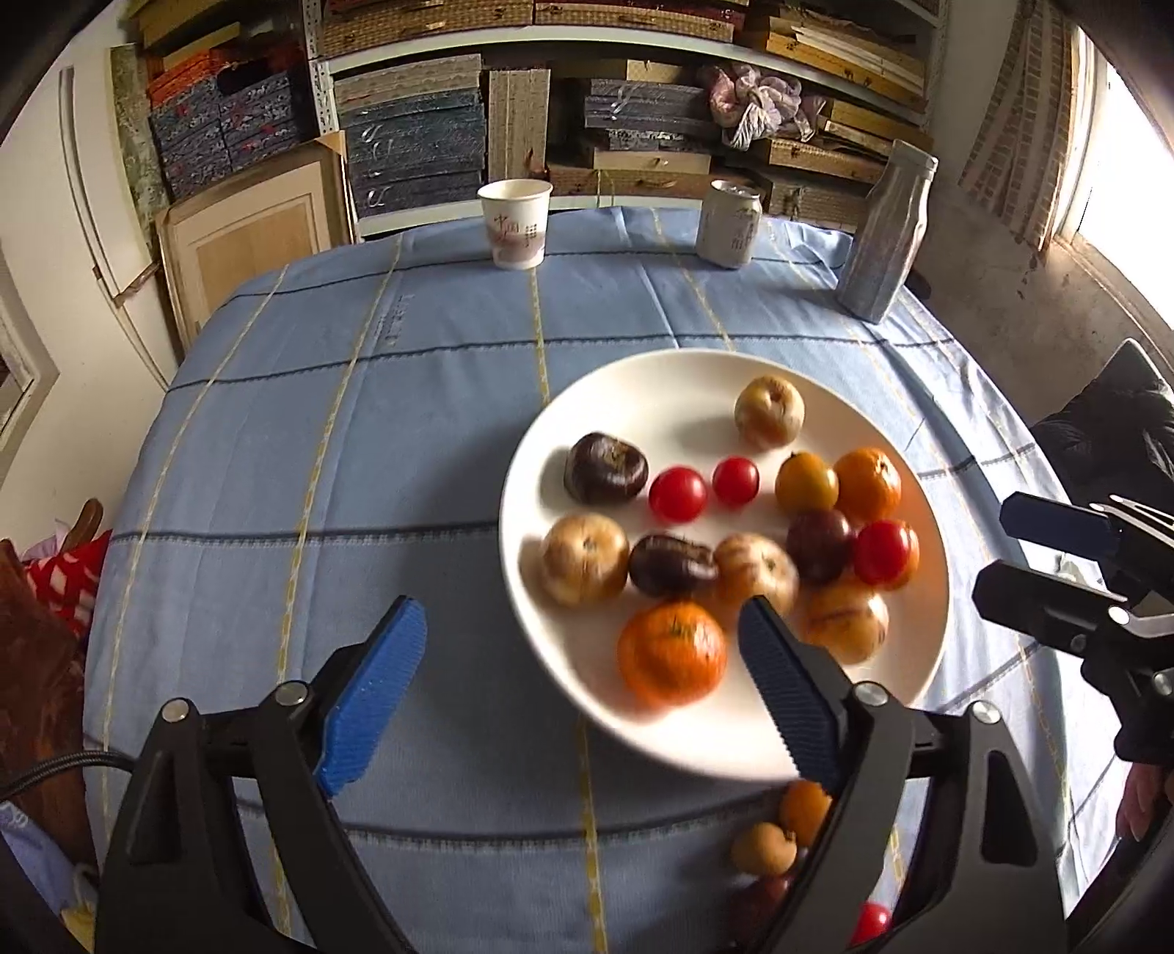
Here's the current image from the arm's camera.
Question: To keep a napkin apart from the dark purple wrinkled fruit at (821, 534), which side of the photo, right or left, should it be placed on?
Answer: left

Question: Starting at the camera, which would the arm touch after the longer straight move, the silver bottle at (886, 243) or the red cherry tomato at (679, 494)?
Answer: the silver bottle

Question: To drag the silver bottle at (886, 243) toward the middle of the image, which side of it do you hold, left or right?
Answer: left

